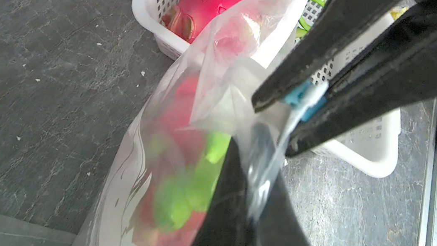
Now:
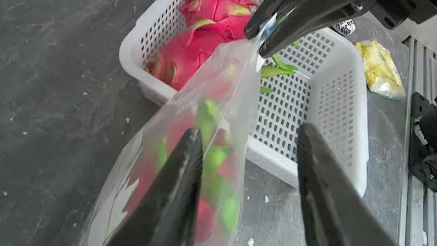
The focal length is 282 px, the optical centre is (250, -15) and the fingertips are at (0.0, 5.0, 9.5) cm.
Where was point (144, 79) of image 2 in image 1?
[159, 32]
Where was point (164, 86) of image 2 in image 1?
[180, 41]
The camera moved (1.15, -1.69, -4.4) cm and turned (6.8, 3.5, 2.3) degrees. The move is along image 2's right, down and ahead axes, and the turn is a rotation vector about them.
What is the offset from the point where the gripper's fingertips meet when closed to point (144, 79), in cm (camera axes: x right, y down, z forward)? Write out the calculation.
Match in image 1: (159, 32)
Lens distortion: small
With the camera's turn undone = (159, 32) rotated by (-6.8, -3.5, -2.3) degrees = (139, 73)
Shift in y = 73 - 79 = -6 px, too small to triangulate
Depth ≈ 32.9 cm
Right of the camera ≈ -12.3 cm
Down from the camera ≈ 10.3 cm
From the fingertips = (right, down, depth) - fingertips = (-12.3, 10.3, 32.9) - (0.0, 5.0, 9.5) = (-12.3, 5.3, 23.4) cm
Would closing now pinch that exact spot? no
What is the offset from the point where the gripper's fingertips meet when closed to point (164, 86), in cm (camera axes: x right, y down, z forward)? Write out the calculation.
Match in image 1: (180, 41)
Lens distortion: small
With the camera's turn undone = (180, 41) rotated by (-6.8, -3.5, -2.3) degrees = (162, 81)
Shift in y = 81 - 86 = -5 px, too small to triangulate
Depth ≈ 33.3 cm
Right of the camera ≈ -10.1 cm
Down from the camera ≈ 11.2 cm
From the fingertips = (right, down, depth) - fingertips = (-10.1, 11.2, 33.3) - (0.0, 5.0, 9.5) = (-10.1, 6.2, 23.8) cm
Would closing now pinch that exact spot? no
